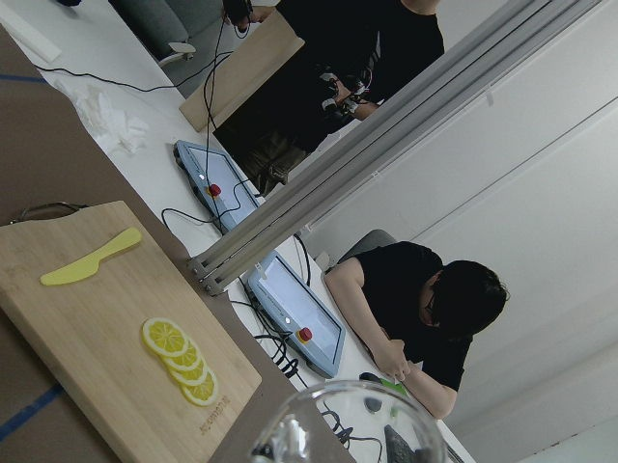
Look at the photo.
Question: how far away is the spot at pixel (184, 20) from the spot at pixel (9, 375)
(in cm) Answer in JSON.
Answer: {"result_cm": 226.1}

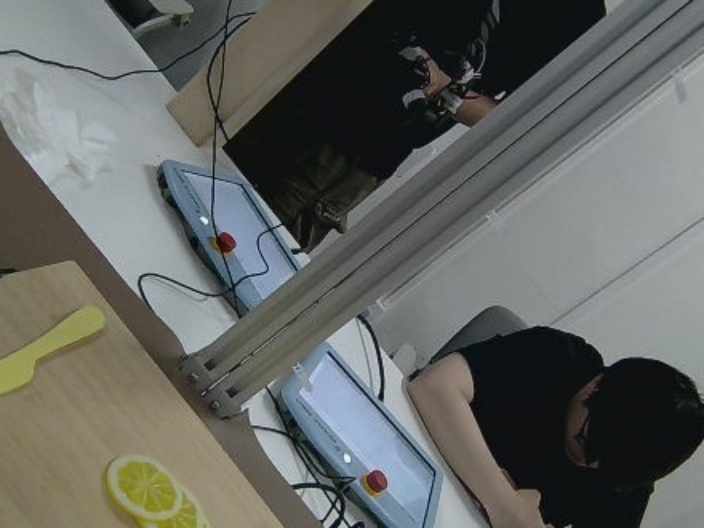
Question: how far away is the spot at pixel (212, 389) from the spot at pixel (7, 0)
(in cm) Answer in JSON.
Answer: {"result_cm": 77.6}

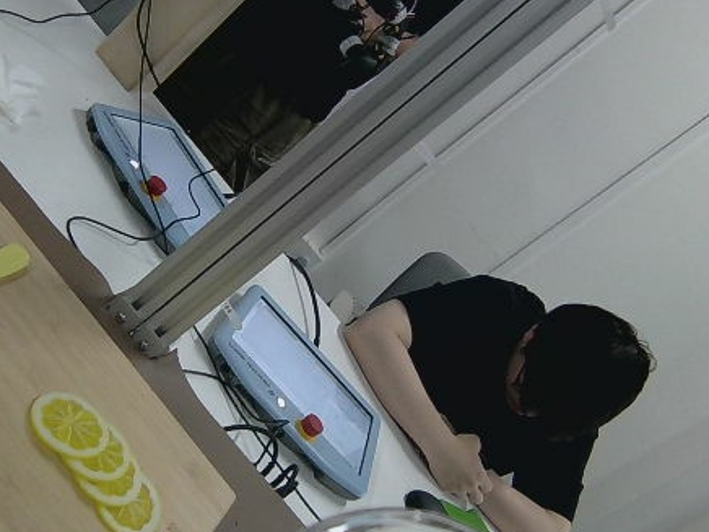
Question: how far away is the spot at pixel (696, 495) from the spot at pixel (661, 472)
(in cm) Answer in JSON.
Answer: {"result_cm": 24.7}

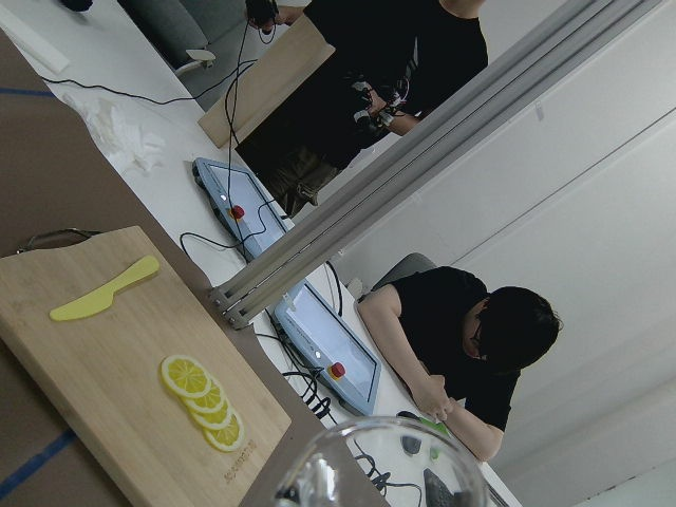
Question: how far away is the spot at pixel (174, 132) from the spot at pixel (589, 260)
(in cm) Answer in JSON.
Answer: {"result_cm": 206.9}

